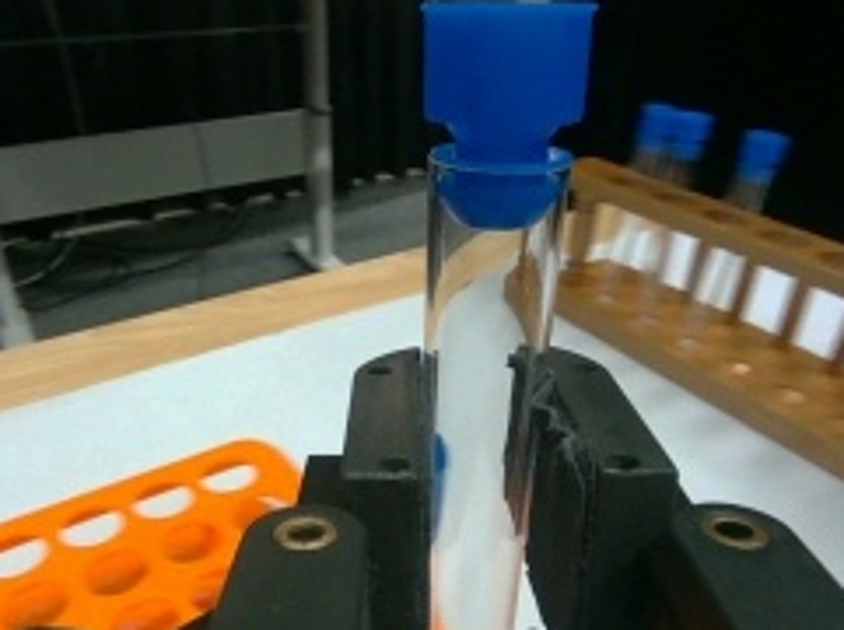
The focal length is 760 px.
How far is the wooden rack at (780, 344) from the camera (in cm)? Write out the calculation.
True span ≈ 8.9 cm
Edges: (751, 424), (818, 240)
Span in the image = √((818 - 751)² + (424 - 240)²) = 196 px
Distance = focal length · true span / span in the image = 760 · 8.9 / 196 = 34.5 cm
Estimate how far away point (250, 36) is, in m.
1.992
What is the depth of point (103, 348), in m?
0.449
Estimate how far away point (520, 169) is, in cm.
6.7
